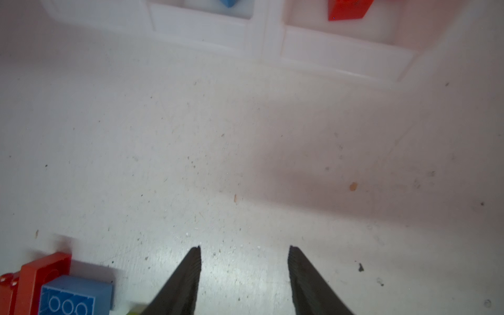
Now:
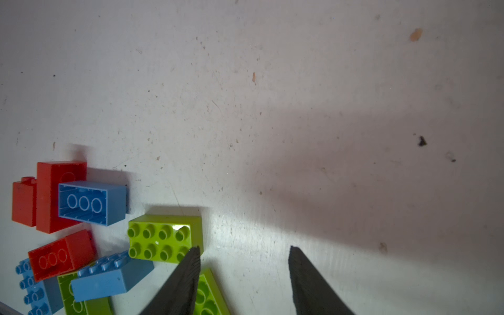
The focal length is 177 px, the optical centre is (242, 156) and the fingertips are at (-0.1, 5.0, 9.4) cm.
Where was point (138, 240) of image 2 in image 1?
out of view
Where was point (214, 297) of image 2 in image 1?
out of view
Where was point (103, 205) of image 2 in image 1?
[88, 311]
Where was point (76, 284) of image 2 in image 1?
out of view
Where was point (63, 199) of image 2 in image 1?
[45, 301]
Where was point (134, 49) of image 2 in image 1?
[130, 156]
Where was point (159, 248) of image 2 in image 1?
out of view
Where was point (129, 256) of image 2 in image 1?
out of view
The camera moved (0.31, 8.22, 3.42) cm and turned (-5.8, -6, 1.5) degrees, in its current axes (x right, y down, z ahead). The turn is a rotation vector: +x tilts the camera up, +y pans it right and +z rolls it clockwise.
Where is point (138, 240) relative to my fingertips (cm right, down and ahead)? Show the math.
In image 1: out of view, so can't triangulate
Depth ≈ 15.6 cm
Right of the camera ≈ -9.1 cm
Down from the camera ≈ 6.9 cm
From the fingertips = (right, down, depth) − fingertips = (-9.1, 6.9, 15.6) − (-0.1, 5.0, 9.4) = (-9.0, 1.9, 6.2) cm
Between the fingers? no
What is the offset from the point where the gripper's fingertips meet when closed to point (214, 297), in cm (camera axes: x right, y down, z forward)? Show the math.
In image 1: out of view, so can't triangulate
Depth ≈ 14.5 cm
Right of the camera ≈ -2.3 cm
Down from the camera ≈ 10.9 cm
From the fingertips = (right, down, depth) − fingertips = (-2.3, 10.9, 14.5) − (-0.1, 5.0, 9.4) = (-2.2, 5.9, 5.1) cm
Between the fingers? no
